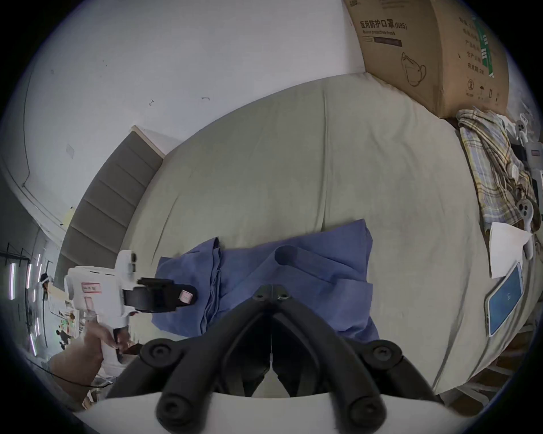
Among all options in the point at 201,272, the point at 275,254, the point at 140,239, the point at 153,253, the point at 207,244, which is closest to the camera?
the point at 275,254

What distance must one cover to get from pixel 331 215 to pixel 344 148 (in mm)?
170

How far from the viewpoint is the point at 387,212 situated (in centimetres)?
21.1

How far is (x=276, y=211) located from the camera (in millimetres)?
300

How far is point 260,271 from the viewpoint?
0.226 meters

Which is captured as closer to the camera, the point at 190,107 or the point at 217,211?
the point at 217,211

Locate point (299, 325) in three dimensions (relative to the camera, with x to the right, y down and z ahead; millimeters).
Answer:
(13, 49, 61)

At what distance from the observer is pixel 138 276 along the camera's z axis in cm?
41.2

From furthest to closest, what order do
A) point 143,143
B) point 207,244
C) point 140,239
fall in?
point 143,143 → point 140,239 → point 207,244

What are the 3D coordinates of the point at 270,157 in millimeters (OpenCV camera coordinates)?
(-3, -152, 395)

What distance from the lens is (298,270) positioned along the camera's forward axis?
0.667ft

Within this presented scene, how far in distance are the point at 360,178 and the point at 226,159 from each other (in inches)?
15.84

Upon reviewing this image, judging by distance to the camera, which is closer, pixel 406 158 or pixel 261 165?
pixel 406 158

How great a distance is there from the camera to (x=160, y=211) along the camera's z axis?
53.7 centimetres

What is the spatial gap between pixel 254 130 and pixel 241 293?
20.38 inches

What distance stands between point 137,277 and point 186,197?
1.104ft

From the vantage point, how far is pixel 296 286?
0.193m

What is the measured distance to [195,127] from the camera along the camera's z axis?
91.2cm

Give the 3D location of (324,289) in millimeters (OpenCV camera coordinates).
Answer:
(65, 89, 181)

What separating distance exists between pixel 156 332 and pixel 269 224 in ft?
1.289

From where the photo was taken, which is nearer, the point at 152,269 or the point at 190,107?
the point at 152,269

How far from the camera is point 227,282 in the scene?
251mm

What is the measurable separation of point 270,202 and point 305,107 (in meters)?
0.419
